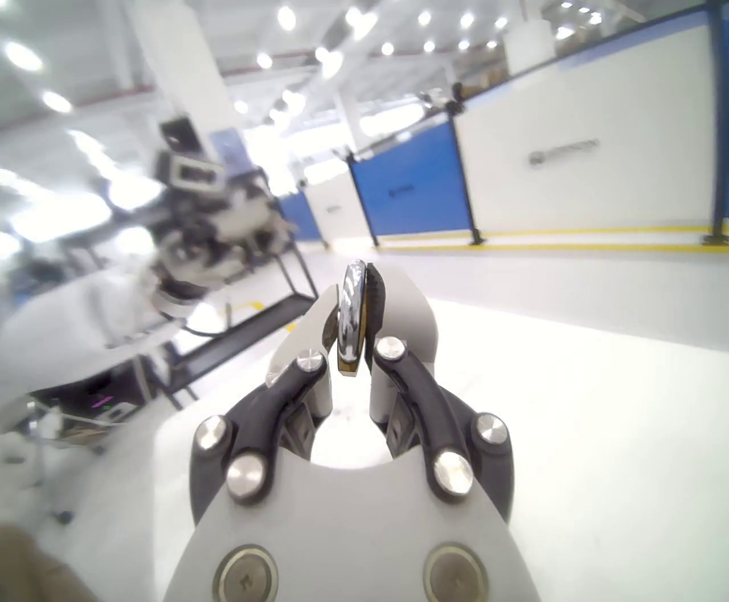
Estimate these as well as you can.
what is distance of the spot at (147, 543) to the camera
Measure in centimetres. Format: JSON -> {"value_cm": 113.8}
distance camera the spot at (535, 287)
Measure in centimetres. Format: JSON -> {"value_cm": 155.7}
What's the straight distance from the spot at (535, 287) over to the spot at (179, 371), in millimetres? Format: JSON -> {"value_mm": 1923}
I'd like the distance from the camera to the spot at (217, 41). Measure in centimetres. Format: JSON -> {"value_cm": 326.0}
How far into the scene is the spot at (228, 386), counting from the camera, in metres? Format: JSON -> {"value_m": 0.585}
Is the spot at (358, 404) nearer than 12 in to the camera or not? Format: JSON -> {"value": false}
